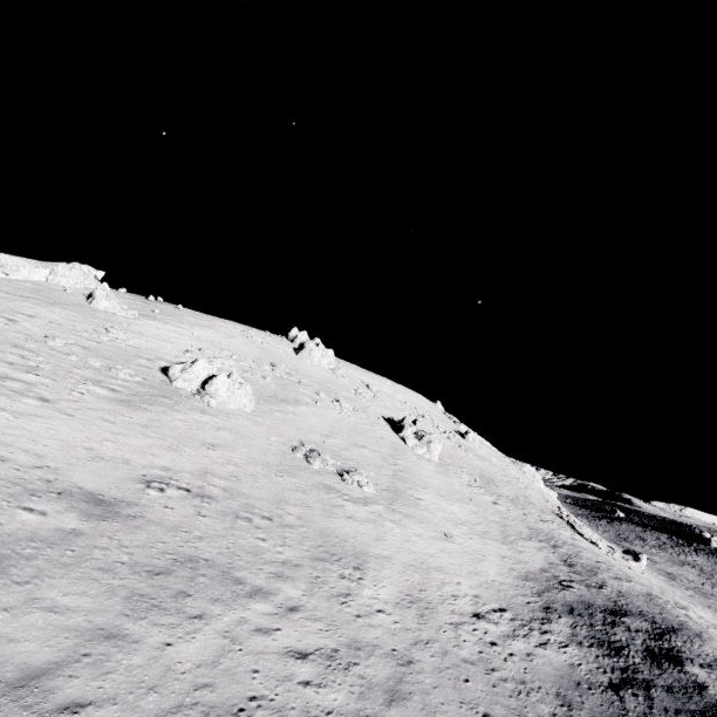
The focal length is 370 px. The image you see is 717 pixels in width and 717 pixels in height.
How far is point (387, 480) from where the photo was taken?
101 ft

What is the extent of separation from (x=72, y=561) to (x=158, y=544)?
8.94ft

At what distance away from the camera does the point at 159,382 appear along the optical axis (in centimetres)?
2908

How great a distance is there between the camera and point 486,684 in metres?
13.2

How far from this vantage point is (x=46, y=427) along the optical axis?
58.2 feet

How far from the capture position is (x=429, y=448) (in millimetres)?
43515

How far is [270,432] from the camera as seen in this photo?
29.2 meters

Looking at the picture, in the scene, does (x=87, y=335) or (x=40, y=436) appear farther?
(x=87, y=335)

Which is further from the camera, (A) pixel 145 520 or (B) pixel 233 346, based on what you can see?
(B) pixel 233 346

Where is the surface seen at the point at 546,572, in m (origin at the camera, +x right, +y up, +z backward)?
(13.34, -15.22, -26.34)

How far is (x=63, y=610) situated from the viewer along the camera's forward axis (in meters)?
9.78

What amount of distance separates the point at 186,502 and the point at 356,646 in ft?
30.2

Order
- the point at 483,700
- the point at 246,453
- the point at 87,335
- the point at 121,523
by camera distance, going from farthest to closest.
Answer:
the point at 87,335 → the point at 246,453 → the point at 121,523 → the point at 483,700

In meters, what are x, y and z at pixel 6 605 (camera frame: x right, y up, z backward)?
(-8.69, -6.11, -9.31)

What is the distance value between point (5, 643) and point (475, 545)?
2527cm

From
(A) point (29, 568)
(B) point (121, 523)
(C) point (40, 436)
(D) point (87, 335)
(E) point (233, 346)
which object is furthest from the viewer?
(E) point (233, 346)

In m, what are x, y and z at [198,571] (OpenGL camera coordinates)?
(-5.59, -7.48, -13.14)

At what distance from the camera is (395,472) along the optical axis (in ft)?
110

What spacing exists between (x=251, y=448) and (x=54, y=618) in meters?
15.8

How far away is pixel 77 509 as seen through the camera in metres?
13.5

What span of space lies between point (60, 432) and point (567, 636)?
87.4ft

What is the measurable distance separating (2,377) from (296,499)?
17169mm

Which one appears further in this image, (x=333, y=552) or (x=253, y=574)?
(x=333, y=552)
